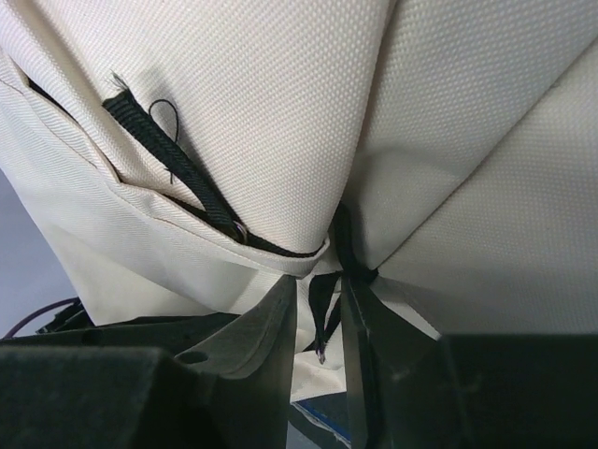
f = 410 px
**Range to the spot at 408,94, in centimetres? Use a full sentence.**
The estimated depth of the spot at 408,94 from the camera is 8.4cm.

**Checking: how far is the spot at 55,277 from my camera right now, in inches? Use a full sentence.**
Measured from the camera, the spot at 55,277 is 29.1in away.

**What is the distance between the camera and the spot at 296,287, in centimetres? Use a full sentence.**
In camera coordinates, the spot at 296,287 has a depth of 13.9cm.

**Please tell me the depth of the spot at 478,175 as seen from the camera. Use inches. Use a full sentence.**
From the viewpoint of this photo, the spot at 478,175 is 3.8in away.

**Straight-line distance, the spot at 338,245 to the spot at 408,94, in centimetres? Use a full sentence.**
From the spot at 338,245 to the spot at 408,94 it is 5.9cm.

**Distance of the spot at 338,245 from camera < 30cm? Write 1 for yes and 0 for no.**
1

